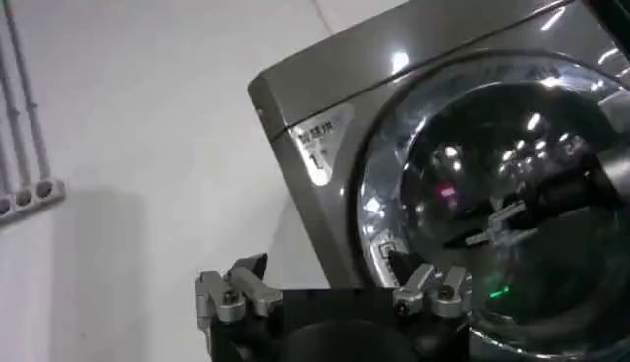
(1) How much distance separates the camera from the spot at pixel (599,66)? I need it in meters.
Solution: Its depth is about 0.540 meters.
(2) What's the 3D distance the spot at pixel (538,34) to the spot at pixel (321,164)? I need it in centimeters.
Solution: 43.1 centimeters
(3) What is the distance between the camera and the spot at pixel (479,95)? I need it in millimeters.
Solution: Around 556 millimeters.
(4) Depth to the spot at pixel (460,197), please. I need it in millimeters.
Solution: 576 millimeters or so.
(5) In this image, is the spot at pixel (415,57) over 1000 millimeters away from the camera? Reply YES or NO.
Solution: NO
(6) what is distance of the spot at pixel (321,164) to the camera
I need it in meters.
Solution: Close to 0.575 meters.
